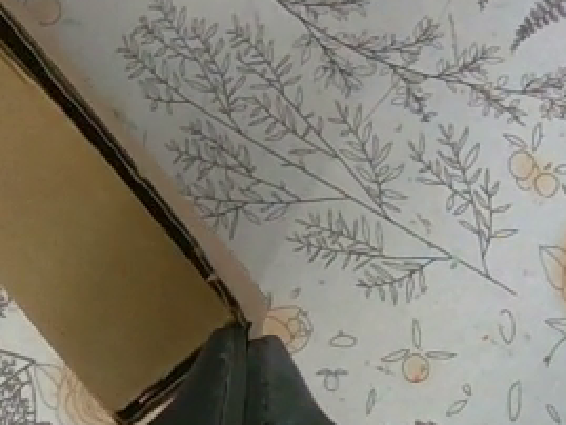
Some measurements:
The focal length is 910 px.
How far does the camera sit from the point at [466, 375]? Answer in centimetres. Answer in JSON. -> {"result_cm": 30.4}
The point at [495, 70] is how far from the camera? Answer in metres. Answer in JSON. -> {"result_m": 0.313}
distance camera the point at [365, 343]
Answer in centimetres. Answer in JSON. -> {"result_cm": 30.3}
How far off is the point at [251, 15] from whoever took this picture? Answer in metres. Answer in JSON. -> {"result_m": 0.310}
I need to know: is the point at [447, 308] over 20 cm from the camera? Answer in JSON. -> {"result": true}
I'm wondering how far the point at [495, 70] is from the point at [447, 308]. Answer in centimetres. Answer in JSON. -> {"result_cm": 8.2}
